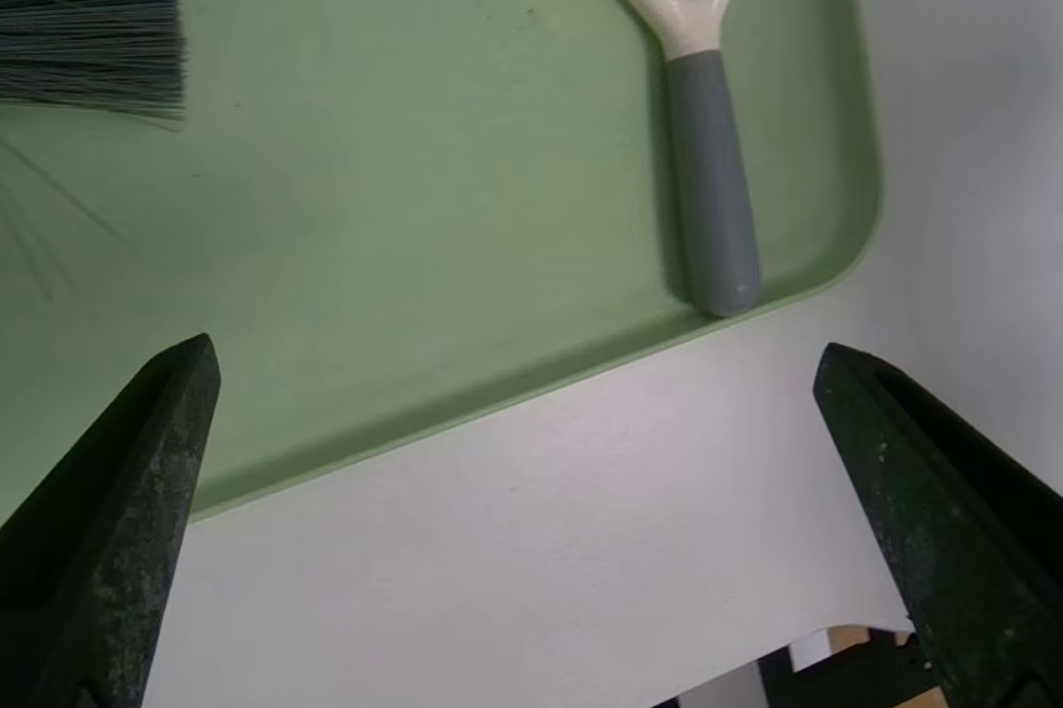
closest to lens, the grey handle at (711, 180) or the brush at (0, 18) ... brush
